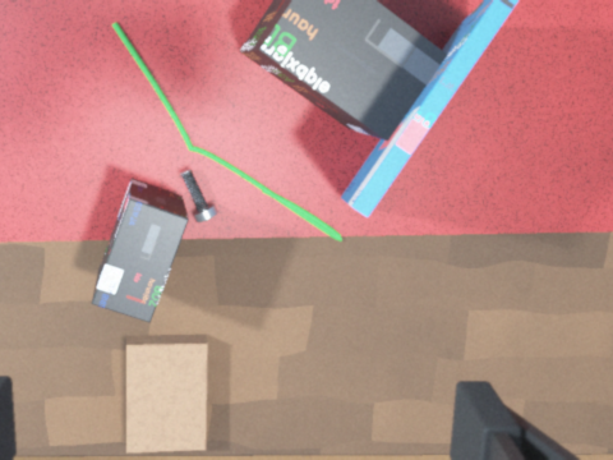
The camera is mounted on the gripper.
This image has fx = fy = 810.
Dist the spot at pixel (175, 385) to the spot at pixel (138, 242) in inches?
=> 4.8
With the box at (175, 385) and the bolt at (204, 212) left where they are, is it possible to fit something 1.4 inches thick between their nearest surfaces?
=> Yes
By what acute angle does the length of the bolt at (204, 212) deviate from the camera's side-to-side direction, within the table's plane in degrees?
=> 66
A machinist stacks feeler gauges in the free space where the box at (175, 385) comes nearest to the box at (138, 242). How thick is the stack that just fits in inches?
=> 1.3
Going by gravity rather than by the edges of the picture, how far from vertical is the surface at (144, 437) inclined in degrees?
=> 90
